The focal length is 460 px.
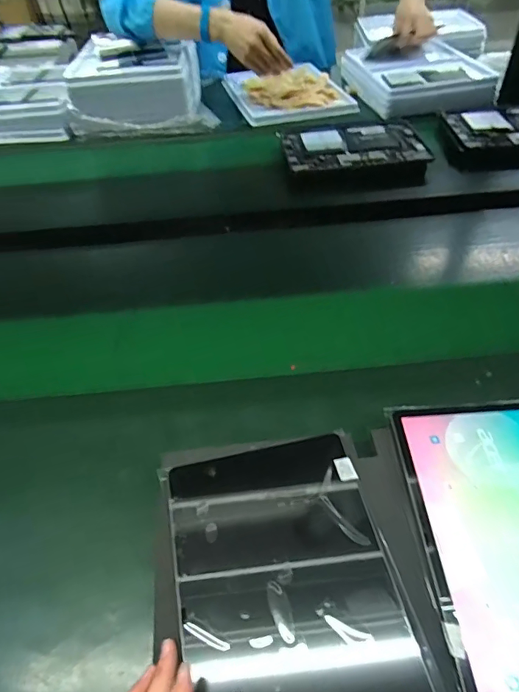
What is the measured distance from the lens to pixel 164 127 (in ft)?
3.142

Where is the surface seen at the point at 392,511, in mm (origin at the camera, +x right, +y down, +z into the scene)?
(115, 143, 400)

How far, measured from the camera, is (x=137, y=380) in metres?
0.801

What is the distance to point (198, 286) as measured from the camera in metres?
0.838

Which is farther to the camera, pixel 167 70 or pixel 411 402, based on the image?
pixel 167 70

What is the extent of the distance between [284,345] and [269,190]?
1.039 feet

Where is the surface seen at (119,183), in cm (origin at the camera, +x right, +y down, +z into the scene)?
(-31.8, -36.7, 104.7)

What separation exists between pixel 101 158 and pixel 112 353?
48.9cm

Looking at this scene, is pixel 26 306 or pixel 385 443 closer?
pixel 385 443

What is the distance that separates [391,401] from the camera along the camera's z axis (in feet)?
1.613

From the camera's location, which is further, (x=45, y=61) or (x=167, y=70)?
(x=45, y=61)

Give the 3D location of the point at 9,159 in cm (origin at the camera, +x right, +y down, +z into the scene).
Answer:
(-54.5, -40.5, 100.8)

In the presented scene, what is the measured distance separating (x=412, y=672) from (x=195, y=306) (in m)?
0.634

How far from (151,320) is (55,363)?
172 millimetres

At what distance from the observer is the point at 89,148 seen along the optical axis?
1.001 meters

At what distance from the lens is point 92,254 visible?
0.773 meters

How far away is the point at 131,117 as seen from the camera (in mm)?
942

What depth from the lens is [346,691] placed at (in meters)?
0.321

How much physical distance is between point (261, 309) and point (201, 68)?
74.1 cm

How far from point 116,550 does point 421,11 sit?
1.223 m

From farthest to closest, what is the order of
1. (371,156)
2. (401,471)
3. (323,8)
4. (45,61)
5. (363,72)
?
(45,61) > (323,8) > (363,72) > (371,156) > (401,471)

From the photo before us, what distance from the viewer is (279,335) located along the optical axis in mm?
828

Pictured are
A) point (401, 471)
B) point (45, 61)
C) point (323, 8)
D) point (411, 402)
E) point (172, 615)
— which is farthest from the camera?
point (45, 61)
